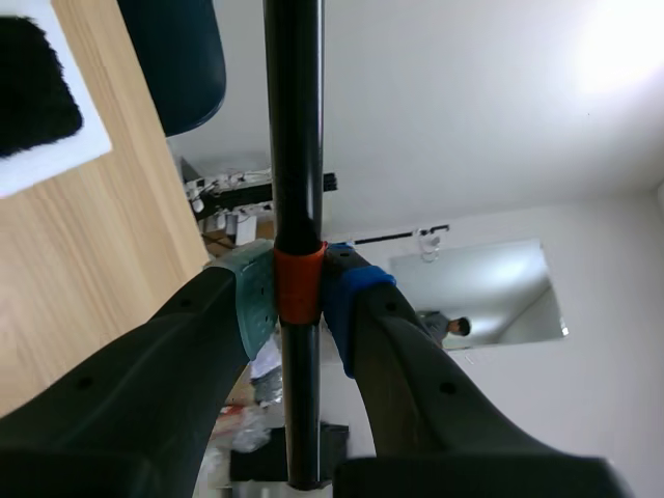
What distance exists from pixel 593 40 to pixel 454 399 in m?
1.758

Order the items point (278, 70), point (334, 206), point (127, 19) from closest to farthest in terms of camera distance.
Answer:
point (278, 70), point (127, 19), point (334, 206)

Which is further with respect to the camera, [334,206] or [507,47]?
[334,206]

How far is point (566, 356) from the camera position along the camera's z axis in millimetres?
2197

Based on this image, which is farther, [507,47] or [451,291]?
[451,291]

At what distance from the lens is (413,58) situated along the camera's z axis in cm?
142.4

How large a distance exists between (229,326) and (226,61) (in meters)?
1.516

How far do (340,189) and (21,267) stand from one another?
1.818m

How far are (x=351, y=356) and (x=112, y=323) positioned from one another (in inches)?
15.31

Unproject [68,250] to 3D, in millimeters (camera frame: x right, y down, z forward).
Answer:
(-247, 3, 368)

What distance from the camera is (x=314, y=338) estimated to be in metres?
0.125

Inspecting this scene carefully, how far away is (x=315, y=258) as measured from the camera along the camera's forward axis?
4.45 inches

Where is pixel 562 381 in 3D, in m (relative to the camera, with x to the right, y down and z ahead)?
(1.207, 0.723, 2.162)

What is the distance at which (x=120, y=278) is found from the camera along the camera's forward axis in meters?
0.431

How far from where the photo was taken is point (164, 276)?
1.664ft

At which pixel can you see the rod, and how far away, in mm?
(293, 125), 95 mm

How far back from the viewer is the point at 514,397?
217.7 centimetres

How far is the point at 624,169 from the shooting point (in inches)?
83.75
